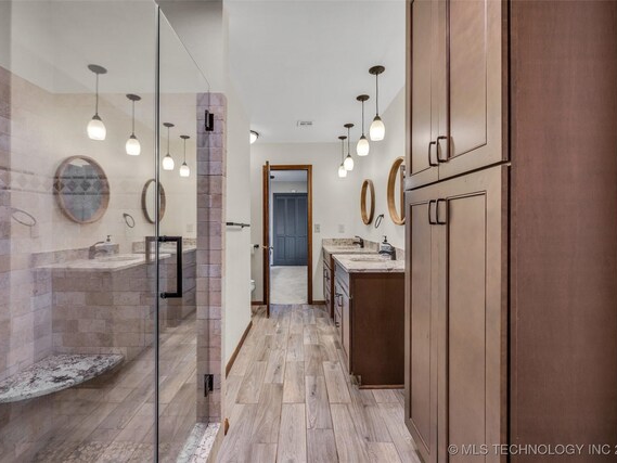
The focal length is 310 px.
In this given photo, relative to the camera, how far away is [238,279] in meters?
2.95

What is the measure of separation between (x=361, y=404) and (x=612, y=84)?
6.71ft

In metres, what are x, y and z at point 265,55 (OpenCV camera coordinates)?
(-0.33, -1.33, 2.35)

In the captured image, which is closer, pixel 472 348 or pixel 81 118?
pixel 472 348

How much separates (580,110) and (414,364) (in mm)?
1169

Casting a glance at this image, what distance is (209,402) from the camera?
1.72 m

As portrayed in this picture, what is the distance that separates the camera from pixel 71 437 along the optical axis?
137 centimetres

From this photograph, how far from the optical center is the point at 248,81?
2.79 metres

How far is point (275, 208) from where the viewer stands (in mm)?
9427

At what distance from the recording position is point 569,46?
0.88m

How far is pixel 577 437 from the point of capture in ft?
2.92

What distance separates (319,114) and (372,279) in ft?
7.15

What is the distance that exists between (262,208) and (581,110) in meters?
4.04

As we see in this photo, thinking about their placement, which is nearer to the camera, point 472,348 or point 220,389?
point 472,348

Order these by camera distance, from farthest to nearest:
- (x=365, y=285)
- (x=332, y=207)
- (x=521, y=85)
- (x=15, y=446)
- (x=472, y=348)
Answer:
(x=332, y=207)
(x=365, y=285)
(x=15, y=446)
(x=472, y=348)
(x=521, y=85)

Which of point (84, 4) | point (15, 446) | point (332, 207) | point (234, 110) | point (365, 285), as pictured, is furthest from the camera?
point (332, 207)

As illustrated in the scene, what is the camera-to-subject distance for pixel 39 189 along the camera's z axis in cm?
134

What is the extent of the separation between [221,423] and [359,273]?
1.29 meters

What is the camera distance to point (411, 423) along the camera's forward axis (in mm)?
1541

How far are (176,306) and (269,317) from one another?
2601 mm

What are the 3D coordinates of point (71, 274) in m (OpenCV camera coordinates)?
(-1.13, 0.21, 1.46)

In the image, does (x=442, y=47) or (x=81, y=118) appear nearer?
(x=442, y=47)

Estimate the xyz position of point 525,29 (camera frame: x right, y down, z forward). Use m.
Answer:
(0.59, -0.55, 0.86)
